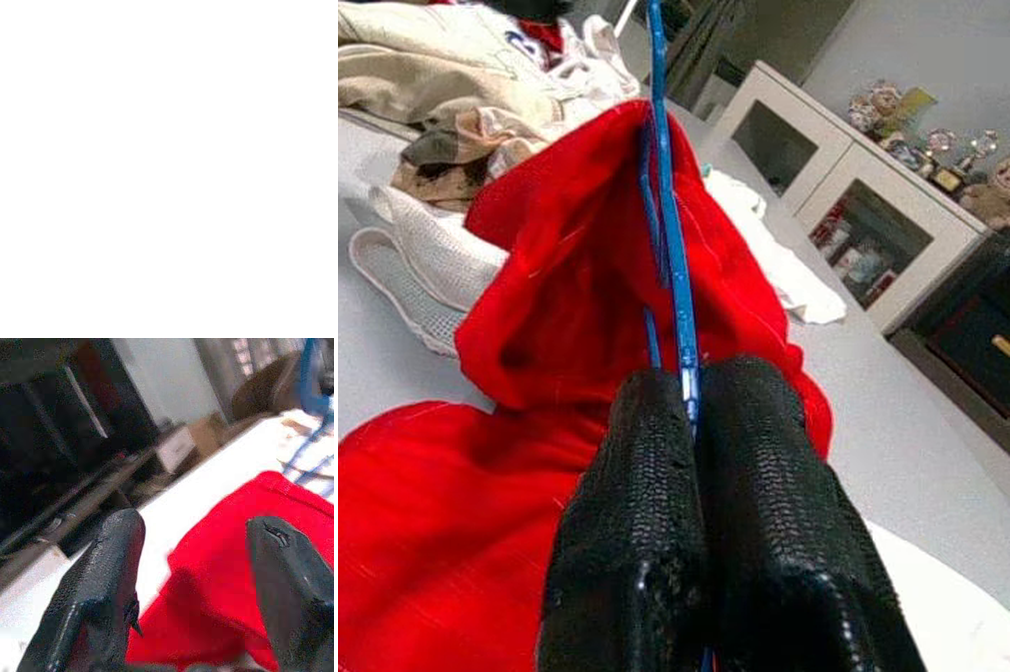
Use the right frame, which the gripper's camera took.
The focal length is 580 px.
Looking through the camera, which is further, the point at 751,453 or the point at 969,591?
the point at 969,591

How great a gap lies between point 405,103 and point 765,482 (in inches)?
19.54

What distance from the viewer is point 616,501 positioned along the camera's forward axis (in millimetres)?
61

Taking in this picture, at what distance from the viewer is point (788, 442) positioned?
0.070 metres

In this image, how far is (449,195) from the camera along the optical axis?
1.311 feet

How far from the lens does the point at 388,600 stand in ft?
0.564

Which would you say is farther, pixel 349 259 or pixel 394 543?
pixel 349 259

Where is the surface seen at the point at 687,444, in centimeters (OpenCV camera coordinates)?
(0.2, 1.3, 7.2)

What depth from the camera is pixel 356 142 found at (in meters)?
0.417

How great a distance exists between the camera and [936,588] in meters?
0.397

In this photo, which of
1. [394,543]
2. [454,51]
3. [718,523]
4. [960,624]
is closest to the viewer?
[718,523]

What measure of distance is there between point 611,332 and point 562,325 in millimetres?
20

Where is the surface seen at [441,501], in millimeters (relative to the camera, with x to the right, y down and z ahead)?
(-81, 58, 197)

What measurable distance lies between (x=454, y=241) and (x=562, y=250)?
19.0 cm

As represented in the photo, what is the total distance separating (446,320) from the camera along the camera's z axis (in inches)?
12.16

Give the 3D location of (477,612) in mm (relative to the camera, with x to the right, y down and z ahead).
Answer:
(-63, 89, 182)

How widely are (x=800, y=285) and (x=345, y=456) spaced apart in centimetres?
61.7

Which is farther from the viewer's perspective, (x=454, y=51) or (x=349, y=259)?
(x=454, y=51)

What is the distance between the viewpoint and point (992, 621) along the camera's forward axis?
0.389m

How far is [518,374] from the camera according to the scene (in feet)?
0.715

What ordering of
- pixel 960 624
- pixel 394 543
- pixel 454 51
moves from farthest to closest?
pixel 454 51 → pixel 960 624 → pixel 394 543

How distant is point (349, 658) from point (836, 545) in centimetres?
16.4

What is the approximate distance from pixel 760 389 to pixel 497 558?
0.151 meters
